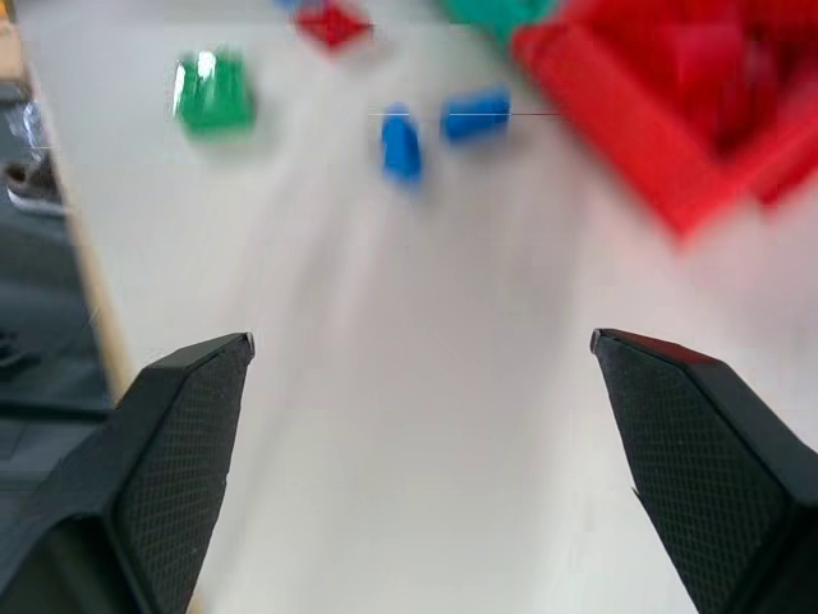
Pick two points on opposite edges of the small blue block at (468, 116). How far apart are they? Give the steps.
Physical span ≈ 3.6 cm
Endpoints: (442, 124), (511, 105)
Apparent span = sqrt((511 - 442)^2 + (124 - 105)^2) = 72 px
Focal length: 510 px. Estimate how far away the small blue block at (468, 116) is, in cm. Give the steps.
Distance = focal length * physical span / apparent span = 510 * 3.6 / 72 = 25.5 cm
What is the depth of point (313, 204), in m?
0.240
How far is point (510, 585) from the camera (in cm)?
16.5
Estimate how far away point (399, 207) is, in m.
0.237
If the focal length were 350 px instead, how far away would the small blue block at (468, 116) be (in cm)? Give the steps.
Distance = focal length * physical span / apparent span = 350 * 3.6 / 72 = 17.5 cm
